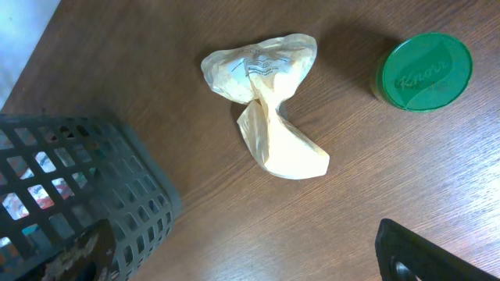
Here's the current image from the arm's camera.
In the gripper's frame, the green-lidded jar sits relative to its pointing line, up or down, at 3 cm up.
The pale bag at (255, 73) is at a depth of 27 cm.
For the TCP to aim directly at the pale bag, the required in-plane correction is 1 cm to the right and 2 cm up.
In this image, the depth of the green-lidded jar is roughly 22 cm.
To line up with the green-lidded jar, the gripper must shift right.
